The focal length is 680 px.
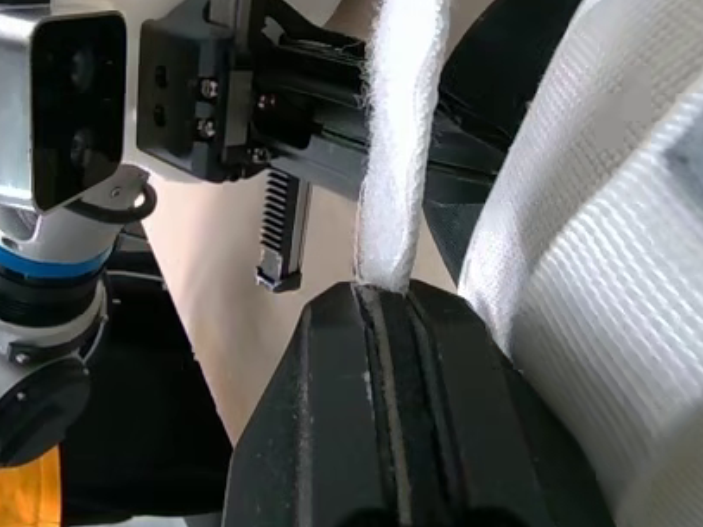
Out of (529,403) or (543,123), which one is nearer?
(529,403)

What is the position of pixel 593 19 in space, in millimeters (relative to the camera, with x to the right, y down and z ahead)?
(33, -34, 93)

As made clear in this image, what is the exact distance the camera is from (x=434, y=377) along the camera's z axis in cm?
6.5

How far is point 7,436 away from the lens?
30.2 centimetres

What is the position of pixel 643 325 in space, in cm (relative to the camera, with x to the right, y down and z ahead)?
(2.7, 0.6, 6.5)

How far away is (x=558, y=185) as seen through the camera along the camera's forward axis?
8.9 centimetres

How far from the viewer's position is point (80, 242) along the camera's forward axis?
0.886 ft

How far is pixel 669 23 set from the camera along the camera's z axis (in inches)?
3.26

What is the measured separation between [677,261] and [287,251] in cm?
15.3

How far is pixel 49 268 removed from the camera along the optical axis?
27.1cm

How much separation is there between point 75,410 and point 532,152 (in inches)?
11.78

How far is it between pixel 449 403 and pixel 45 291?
0.841 feet

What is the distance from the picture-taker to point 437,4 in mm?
74

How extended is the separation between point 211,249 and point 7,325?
10.8cm

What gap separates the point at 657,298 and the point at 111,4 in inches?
5.70

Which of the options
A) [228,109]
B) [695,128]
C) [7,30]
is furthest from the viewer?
[228,109]

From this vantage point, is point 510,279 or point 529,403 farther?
point 510,279

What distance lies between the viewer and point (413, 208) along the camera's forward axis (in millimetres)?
82

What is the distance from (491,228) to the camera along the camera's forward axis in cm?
10.1

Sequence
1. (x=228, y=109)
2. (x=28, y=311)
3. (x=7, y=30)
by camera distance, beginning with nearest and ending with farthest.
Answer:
(x=7, y=30) < (x=228, y=109) < (x=28, y=311)

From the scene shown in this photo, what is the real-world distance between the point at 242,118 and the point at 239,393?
174 millimetres

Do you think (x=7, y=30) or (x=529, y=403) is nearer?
(x=529, y=403)

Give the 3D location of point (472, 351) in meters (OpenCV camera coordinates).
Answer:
(0.012, 0.009, 0.068)
